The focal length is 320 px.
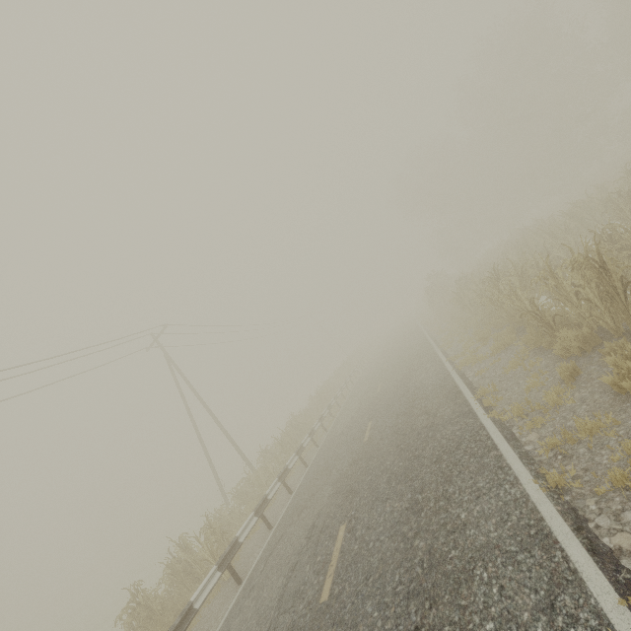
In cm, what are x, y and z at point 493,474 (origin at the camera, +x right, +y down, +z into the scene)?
(278, 249, 493)

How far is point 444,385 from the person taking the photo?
10.2 metres

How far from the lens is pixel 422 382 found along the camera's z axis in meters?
12.2

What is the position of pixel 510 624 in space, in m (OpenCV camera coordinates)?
(1.82, 2.89, 2.95)

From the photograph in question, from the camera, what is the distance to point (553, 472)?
13.5 ft

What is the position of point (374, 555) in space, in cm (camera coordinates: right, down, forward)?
(95, 389, 511)

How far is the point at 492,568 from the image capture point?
3555 mm

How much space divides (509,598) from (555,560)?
609 mm

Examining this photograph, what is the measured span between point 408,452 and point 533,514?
388cm

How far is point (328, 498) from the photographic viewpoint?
8.58 meters

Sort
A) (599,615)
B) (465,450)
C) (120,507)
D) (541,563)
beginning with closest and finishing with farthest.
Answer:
1. (599,615)
2. (541,563)
3. (465,450)
4. (120,507)

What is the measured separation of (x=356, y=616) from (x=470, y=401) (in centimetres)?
523

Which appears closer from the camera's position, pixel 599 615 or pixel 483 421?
pixel 599 615

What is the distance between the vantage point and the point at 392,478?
22.8 feet

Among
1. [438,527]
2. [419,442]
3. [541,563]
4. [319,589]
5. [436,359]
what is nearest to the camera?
[541,563]

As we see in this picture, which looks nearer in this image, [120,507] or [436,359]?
[436,359]

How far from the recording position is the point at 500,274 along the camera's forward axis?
1185 centimetres

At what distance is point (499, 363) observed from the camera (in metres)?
9.11

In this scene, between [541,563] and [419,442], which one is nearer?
[541,563]
